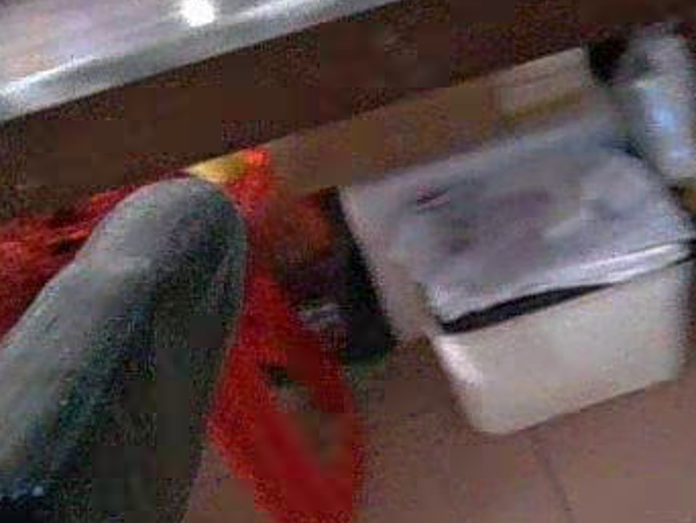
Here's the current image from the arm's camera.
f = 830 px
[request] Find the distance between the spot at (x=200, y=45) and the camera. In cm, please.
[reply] It's about 47.1 cm away.
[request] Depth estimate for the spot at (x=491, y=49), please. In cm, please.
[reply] About 48.8 cm from the camera.
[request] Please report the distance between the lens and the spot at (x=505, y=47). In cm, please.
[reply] That's 48.8 cm.
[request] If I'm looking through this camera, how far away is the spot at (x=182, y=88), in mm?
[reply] The spot at (x=182, y=88) sits about 483 mm away.
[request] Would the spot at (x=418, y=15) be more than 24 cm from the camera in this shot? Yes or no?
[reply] Yes.
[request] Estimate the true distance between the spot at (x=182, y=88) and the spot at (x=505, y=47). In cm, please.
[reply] Approximately 19.3 cm.
